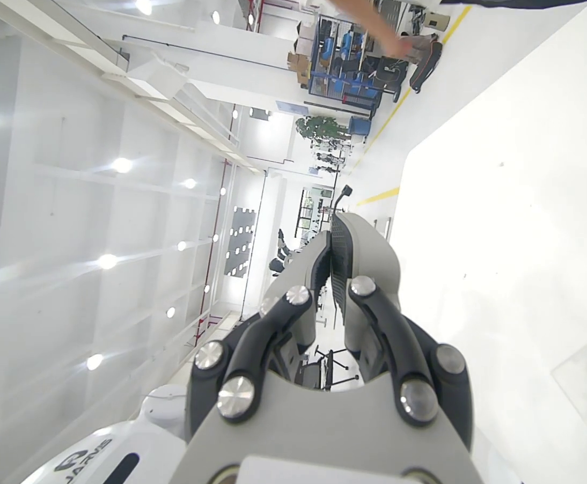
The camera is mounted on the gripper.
[request] Between the spot at (247, 426) and the spot at (249, 304), which is at greater depth?
[A] the spot at (249, 304) [B] the spot at (247, 426)
[reply] A
[request] Say the depth of the spot at (280, 180).
[A] 765.1 centimeters [B] 351.8 centimeters
[reply] A
[request] Can you tell how far the spot at (548, 443) is from the camera?
[A] 23.3 centimeters [B] 41.5 centimeters [C] 7.3 centimeters [D] 13.1 centimeters
[reply] A
[request] Would you say the spot at (480, 218) lies more than 77 centimeters from where the camera is?
[A] Yes [B] No
[reply] B
[request] depth from camera for the spot at (493, 398)
[A] 31.3 centimeters [B] 48.3 centimeters
[reply] A
[request] Let me know the depth of the spot at (142, 77).
[A] 1217.8 centimeters [B] 424.1 centimeters [C] 718.6 centimeters
[reply] B
